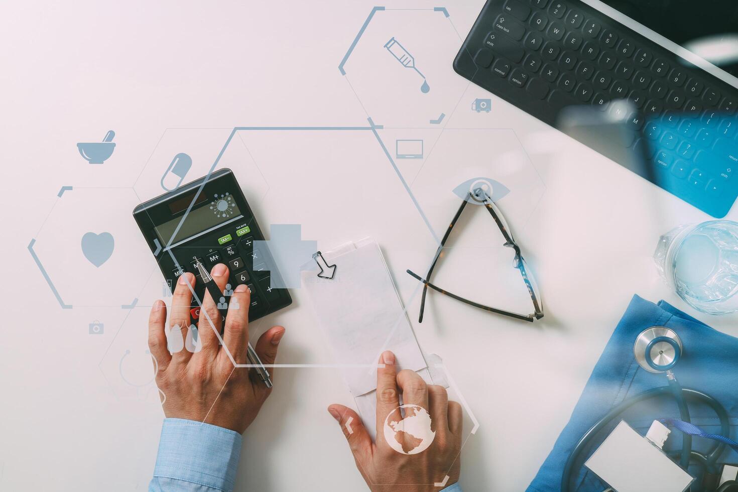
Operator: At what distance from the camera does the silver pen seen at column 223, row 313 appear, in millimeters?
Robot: I'd estimate 484 millimeters.
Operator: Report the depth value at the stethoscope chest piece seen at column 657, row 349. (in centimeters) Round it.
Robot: 49 centimeters or so.
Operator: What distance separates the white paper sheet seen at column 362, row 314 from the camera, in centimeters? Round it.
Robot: Depth: 49 centimeters.
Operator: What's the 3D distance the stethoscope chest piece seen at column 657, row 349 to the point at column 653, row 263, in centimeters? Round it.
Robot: It's about 9 centimeters.
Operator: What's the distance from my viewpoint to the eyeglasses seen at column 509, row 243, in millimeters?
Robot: Approximately 493 millimeters.
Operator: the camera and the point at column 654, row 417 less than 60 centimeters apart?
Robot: Yes
